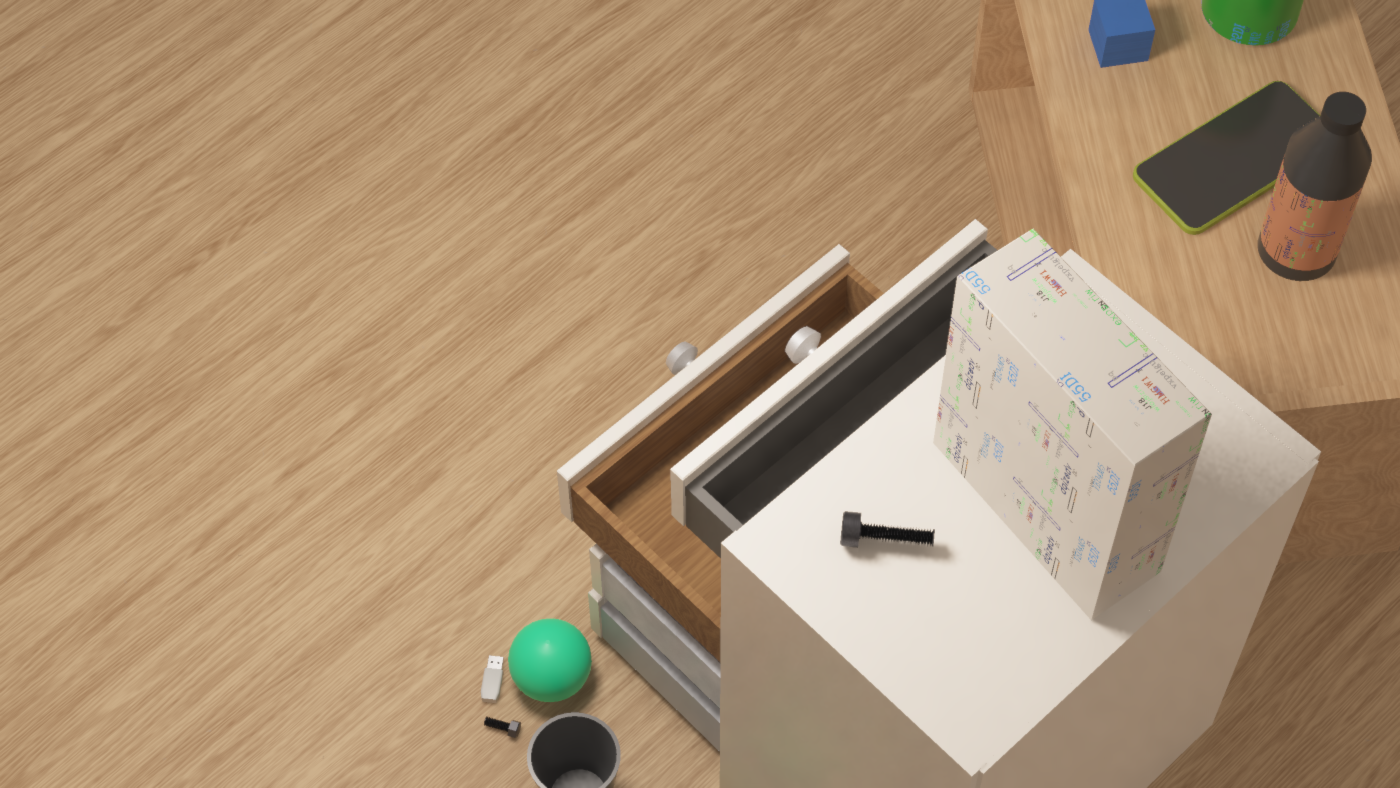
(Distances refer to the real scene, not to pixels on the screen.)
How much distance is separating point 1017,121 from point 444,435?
0.60 m

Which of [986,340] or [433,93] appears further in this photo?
[433,93]

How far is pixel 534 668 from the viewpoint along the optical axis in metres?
2.04

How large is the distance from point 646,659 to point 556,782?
12.0 centimetres

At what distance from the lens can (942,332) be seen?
73.14 inches

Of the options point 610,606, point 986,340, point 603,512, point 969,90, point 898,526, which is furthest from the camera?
point 969,90

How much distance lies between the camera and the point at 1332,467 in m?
2.01

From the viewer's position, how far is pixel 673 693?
204.8 cm

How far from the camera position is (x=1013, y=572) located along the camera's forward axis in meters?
1.67

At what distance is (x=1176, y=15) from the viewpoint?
2.12 metres

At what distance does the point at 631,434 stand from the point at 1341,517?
0.59 meters

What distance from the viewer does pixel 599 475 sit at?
192.7cm

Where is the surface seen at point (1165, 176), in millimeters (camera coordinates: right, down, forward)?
(364, -170, 2026)

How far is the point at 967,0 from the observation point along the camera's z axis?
2460 mm

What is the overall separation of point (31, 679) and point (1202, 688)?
93.1 cm

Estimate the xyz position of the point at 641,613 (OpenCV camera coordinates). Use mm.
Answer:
(-45, 168, 1982)

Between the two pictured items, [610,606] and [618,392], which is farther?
[618,392]

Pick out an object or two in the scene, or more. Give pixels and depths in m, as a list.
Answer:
- ball [549,660]: 2.036 m
